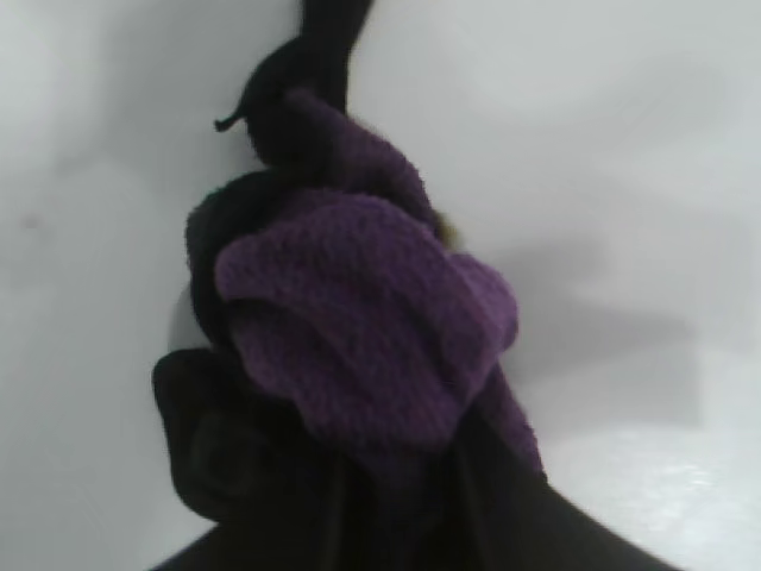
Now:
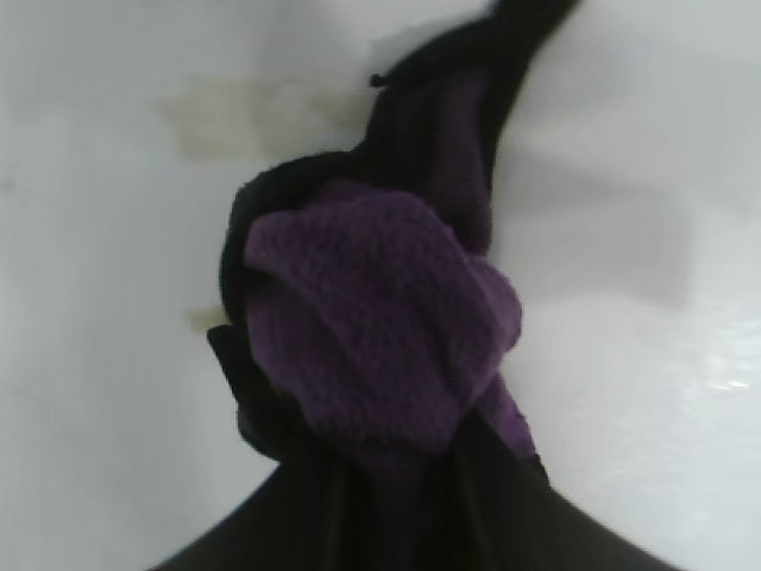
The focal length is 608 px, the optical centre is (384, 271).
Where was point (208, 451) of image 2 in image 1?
hidden
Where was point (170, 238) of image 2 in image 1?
hidden
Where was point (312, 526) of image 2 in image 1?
on the gripper
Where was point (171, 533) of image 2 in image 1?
out of view
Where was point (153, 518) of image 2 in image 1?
out of view
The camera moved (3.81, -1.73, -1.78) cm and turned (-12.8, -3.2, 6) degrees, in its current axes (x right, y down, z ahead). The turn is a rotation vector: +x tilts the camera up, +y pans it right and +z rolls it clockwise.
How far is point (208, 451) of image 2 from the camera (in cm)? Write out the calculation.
Same point in image 1: hidden, so can't triangulate
Depth ≈ 17.9 cm
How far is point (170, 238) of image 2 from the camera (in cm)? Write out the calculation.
Same point in image 1: hidden, so can't triangulate
Depth ≈ 16.2 cm
